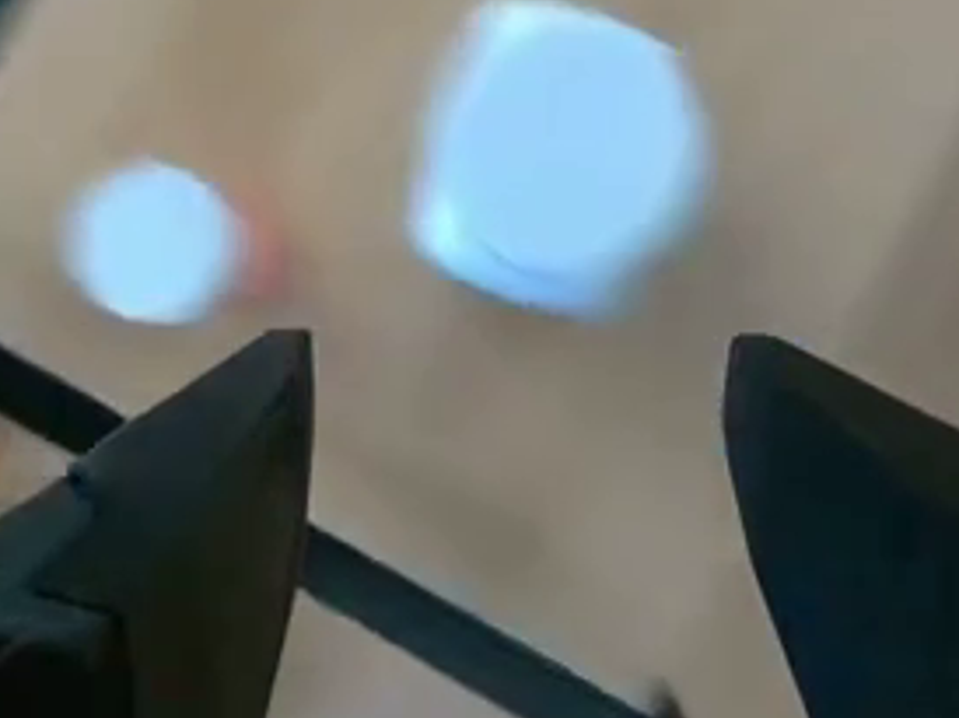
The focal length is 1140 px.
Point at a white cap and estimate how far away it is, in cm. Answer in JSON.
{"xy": [155, 232], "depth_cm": 18.7}
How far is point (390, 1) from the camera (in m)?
0.25
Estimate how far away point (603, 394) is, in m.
0.24
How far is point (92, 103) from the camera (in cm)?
25.0
